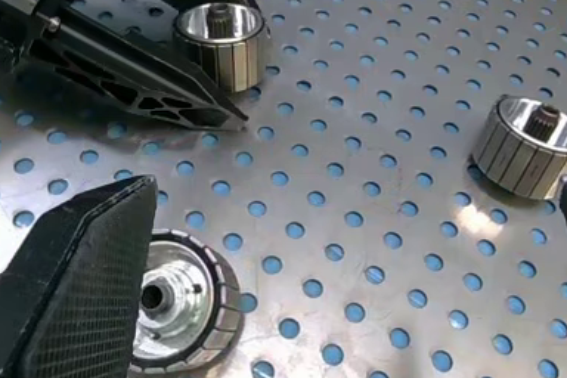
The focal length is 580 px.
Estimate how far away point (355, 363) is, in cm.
17.4
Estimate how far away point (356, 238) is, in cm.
20.0
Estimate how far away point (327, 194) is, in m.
0.210
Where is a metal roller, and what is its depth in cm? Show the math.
Location: (530, 145)
Opposite edges: (501, 185), (554, 106)
Span in the image = √((554 − 501)² + (185 − 106)²) = 95 px
Actual span ≈ 3.4 cm
Distance from the camera = focal length × actual span ÷ span in the image = 580 × 3.4 ÷ 95 = 20.8 cm
